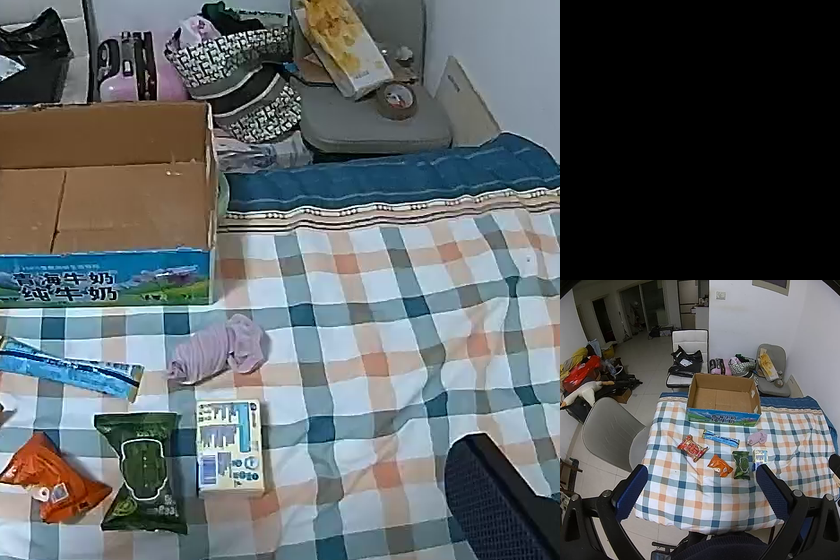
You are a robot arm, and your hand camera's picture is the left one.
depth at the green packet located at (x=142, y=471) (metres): 0.49
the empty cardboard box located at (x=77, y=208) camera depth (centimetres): 73
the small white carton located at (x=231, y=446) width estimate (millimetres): 63
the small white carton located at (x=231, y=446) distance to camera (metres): 0.51
